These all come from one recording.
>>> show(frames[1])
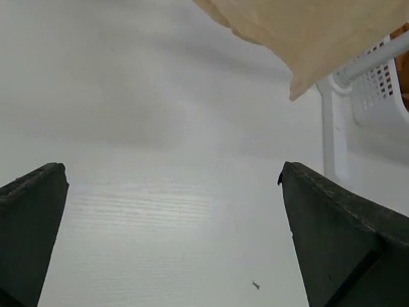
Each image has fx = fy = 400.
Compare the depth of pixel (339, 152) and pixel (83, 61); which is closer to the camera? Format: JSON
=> {"result": "pixel (83, 61)"}
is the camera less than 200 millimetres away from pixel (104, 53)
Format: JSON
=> {"result": false}
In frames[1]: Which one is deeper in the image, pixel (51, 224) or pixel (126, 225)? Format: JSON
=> {"result": "pixel (126, 225)"}
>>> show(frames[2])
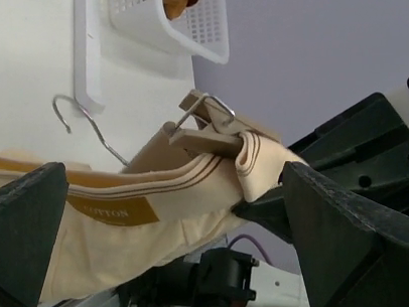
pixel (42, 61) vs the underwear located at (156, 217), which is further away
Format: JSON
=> {"result": "pixel (42, 61)"}
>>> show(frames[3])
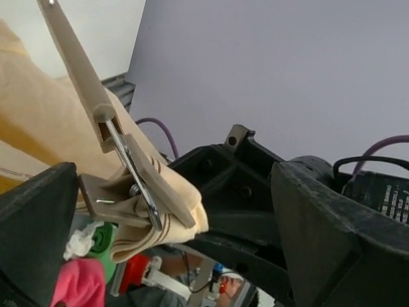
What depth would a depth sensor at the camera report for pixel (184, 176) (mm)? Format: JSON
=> {"result_mm": 234}
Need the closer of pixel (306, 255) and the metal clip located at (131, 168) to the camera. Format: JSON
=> {"result": "pixel (306, 255)"}
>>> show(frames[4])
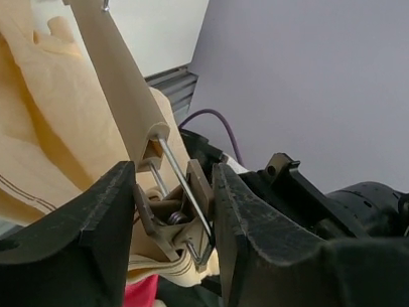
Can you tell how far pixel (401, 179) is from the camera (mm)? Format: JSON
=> {"result_mm": 751}
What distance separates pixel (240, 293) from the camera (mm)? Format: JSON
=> {"result_mm": 83}
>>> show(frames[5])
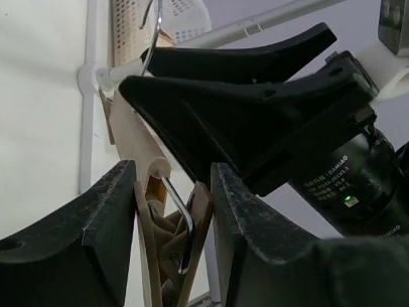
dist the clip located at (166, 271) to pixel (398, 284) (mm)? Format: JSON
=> {"result_mm": 113}
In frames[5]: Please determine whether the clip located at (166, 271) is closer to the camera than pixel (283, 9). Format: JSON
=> {"result": true}
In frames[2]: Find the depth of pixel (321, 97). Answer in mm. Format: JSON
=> {"result_mm": 777}
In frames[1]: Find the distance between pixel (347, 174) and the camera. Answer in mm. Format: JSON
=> {"result_mm": 589}
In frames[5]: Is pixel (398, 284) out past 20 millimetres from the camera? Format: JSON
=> {"result": true}
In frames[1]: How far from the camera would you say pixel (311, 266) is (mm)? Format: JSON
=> {"result_mm": 121}
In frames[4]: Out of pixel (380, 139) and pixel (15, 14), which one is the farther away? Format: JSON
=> {"result": "pixel (380, 139)"}
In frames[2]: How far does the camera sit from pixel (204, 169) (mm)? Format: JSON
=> {"result_mm": 178}
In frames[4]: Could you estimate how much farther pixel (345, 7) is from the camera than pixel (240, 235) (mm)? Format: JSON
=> {"result_mm": 604}
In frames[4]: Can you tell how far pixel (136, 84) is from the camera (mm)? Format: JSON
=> {"result_mm": 172}
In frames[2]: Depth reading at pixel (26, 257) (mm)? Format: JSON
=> {"result_mm": 115}
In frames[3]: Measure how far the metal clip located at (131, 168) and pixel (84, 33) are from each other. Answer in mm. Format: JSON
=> {"result_mm": 409}
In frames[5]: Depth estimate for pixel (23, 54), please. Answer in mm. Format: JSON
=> {"result_mm": 469}
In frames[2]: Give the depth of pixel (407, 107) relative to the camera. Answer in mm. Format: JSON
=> {"result_mm": 250}
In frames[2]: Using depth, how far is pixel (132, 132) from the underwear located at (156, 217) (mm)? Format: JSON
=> {"result_mm": 403}
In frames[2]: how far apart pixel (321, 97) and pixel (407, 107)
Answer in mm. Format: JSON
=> {"result_mm": 543}
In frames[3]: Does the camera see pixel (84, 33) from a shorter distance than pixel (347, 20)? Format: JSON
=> {"result": true}
